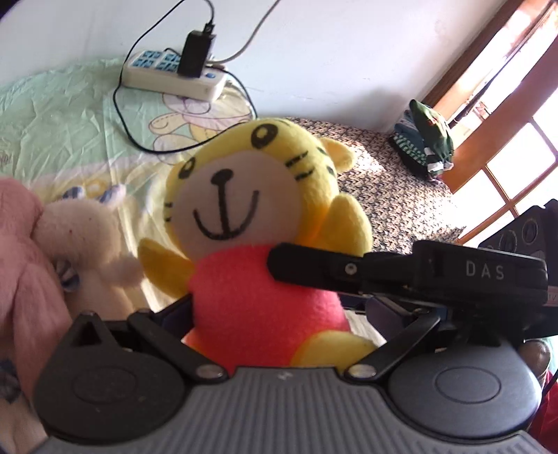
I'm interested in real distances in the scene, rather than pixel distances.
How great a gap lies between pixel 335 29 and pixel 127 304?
690 mm

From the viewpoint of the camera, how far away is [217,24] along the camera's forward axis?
1.226 feet

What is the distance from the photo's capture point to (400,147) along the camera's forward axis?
2.786 feet

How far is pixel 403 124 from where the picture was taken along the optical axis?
84.0 centimetres

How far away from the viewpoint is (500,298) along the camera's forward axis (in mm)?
72

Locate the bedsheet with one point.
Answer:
[52, 122]

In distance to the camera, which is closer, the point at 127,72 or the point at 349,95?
the point at 127,72

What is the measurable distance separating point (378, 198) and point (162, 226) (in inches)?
21.54

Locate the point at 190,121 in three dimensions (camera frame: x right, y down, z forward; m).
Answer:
(-0.129, -0.147, 0.306)

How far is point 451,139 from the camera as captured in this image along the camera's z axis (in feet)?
2.67

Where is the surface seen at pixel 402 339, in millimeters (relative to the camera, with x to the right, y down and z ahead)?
(40, 38, 80)

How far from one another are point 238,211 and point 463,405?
0.372 feet

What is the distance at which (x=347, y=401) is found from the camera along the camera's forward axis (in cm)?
5.2

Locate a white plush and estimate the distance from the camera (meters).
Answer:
[83,230], 0.121 meters

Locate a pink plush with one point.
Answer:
[21,251]

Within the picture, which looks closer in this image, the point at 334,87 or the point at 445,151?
the point at 334,87

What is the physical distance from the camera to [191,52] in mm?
269

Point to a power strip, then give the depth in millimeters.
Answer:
[174, 75], 297 millimeters

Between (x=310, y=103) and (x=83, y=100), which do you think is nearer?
(x=83, y=100)

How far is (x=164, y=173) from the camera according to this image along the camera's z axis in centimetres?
24.8

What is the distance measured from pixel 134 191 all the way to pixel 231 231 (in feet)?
0.54
